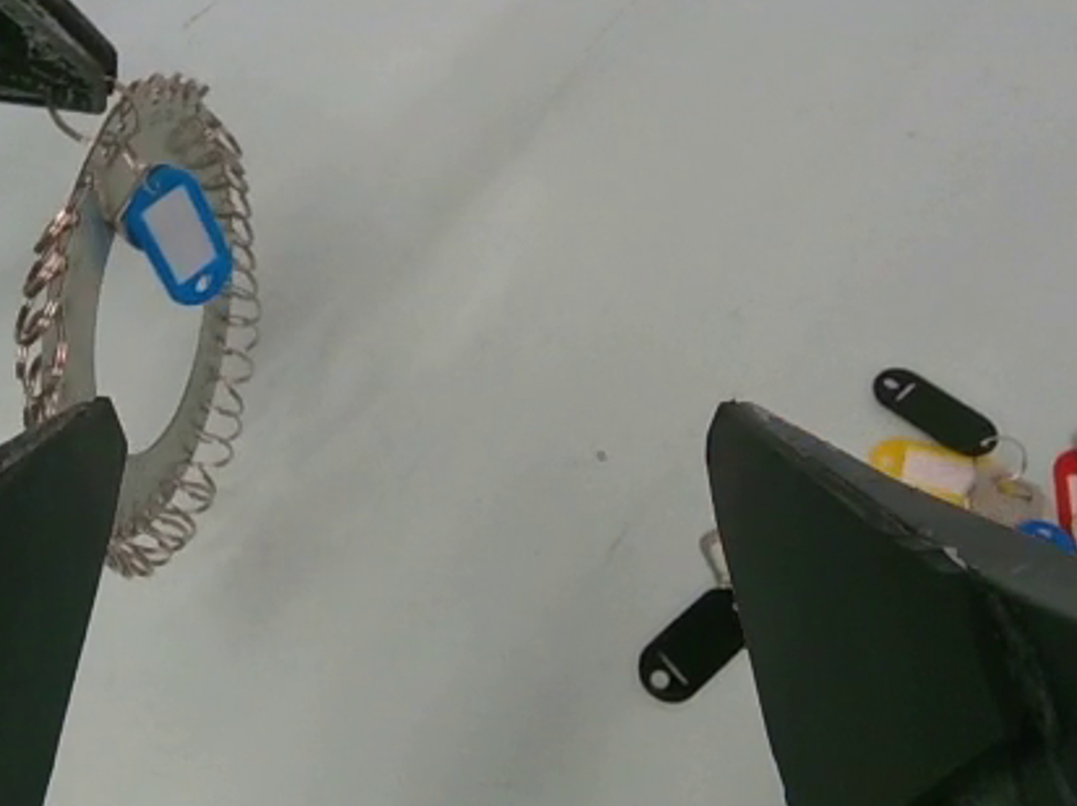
From the camera's view, relative to the black tag at (906, 395), the blue tag at (176, 225) is on the left.
The way the blue tag at (176, 225) must go, vertically in the frame, to land at the black tag at (906, 395) is down.
